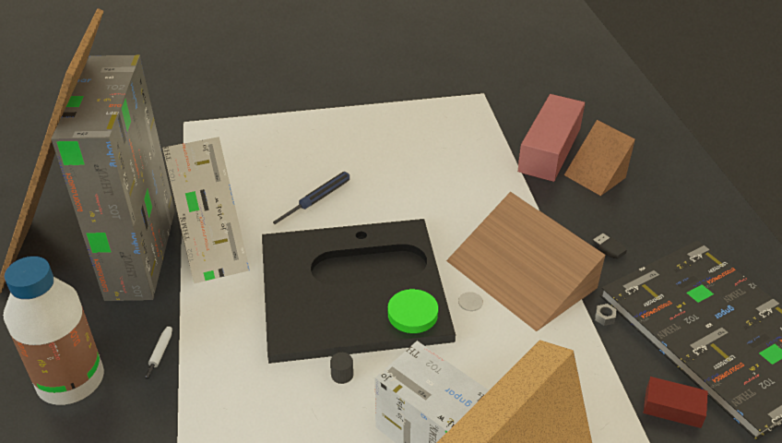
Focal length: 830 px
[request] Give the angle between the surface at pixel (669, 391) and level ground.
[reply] ~0°
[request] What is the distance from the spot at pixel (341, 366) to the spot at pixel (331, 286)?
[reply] ~4 inches
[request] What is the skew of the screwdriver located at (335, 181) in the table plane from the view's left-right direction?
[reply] ~48°
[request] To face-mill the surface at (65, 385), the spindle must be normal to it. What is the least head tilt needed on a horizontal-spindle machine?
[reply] ~0°
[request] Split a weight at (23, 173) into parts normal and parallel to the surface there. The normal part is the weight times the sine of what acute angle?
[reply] ~90°
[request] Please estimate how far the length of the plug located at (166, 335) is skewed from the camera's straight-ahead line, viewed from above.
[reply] ~8°
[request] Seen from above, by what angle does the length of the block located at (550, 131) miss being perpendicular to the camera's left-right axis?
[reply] ~24°
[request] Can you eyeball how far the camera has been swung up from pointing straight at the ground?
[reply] ~49°
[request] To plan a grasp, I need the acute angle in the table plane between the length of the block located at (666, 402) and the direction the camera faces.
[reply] ~72°
